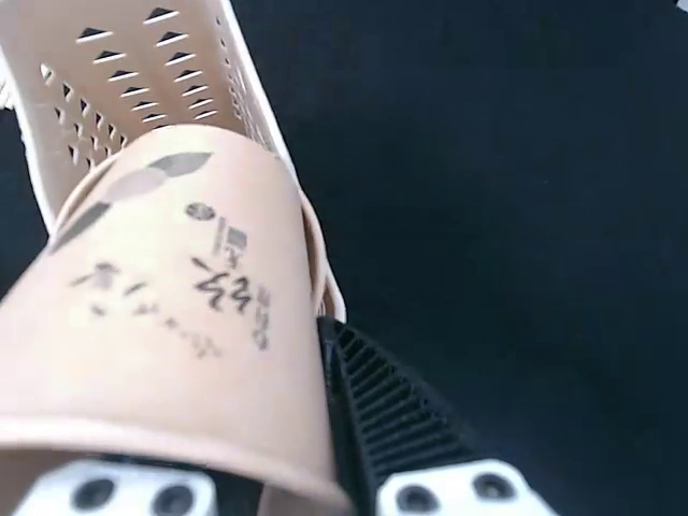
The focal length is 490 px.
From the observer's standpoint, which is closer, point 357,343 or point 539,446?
point 357,343

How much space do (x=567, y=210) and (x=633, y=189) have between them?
50 mm

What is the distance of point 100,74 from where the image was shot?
0.645ft

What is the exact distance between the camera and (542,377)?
0.32m

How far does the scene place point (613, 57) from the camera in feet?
1.11

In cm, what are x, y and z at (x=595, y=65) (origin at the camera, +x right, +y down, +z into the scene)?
(17.6, -12.7, 33.6)

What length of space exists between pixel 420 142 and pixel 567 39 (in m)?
0.13

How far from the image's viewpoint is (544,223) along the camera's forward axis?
12.91 inches

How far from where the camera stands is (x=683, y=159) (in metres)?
0.34

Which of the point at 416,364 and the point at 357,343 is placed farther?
the point at 416,364

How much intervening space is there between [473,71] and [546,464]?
0.866 feet

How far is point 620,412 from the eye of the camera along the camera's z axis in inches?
12.87

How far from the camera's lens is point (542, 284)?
32.6 centimetres

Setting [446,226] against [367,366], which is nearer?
[367,366]

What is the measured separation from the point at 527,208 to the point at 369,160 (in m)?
0.11

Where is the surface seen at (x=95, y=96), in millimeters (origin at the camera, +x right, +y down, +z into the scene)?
(-100, -64, 202)

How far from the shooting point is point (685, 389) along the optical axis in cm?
33.2

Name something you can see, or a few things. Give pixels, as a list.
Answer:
- paper cup [162,324]
